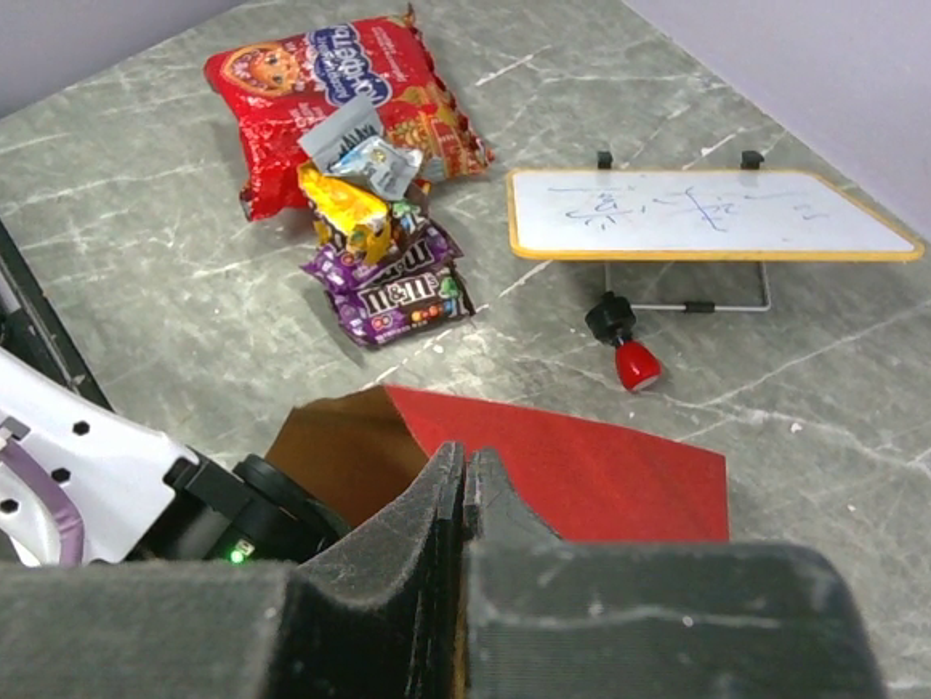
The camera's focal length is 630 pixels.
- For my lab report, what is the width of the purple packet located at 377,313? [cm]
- 4.7 cm
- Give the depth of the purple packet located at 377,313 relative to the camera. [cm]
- 55.5 cm
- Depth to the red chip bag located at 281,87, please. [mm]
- 586 mm
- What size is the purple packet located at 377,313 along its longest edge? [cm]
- 11.3 cm
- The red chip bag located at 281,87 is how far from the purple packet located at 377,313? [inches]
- 9.4 in
